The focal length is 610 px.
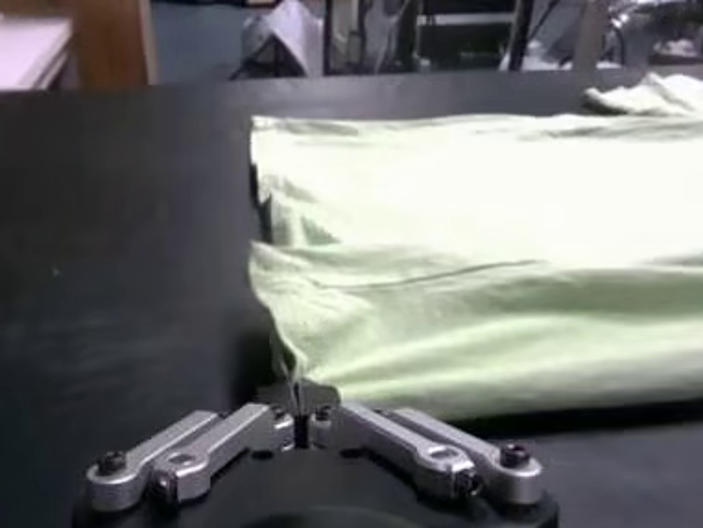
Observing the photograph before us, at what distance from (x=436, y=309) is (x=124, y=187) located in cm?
23.8

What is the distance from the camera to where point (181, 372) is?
0.25m

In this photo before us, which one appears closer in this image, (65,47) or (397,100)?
(397,100)

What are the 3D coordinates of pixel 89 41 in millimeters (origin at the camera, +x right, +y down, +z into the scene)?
(-520, -442, 1136)

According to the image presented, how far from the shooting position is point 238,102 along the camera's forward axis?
56.1 cm

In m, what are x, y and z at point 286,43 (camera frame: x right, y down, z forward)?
(-0.342, -1.152, 3.124)

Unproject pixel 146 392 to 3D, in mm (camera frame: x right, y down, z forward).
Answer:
(-82, 51, 236)

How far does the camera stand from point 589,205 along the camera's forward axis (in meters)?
0.40

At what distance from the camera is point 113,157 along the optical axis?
0.44 meters

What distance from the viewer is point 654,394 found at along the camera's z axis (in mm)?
246

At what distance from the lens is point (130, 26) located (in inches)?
38.69

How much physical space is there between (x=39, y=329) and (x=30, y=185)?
0.18 metres

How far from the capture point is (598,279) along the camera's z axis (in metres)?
0.28

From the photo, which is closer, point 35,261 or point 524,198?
point 35,261

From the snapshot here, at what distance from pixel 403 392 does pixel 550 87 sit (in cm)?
48.8

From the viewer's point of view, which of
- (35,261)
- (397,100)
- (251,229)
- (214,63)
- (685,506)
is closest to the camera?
(685,506)

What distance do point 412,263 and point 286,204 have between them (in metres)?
0.10

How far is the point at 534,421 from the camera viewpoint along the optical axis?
25.1 cm

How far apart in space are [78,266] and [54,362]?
0.08m

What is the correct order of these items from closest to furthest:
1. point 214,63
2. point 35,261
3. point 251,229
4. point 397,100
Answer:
point 35,261 < point 251,229 < point 397,100 < point 214,63

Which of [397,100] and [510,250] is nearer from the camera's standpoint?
[510,250]

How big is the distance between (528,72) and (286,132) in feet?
1.09

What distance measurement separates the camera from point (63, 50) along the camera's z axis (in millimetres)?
887
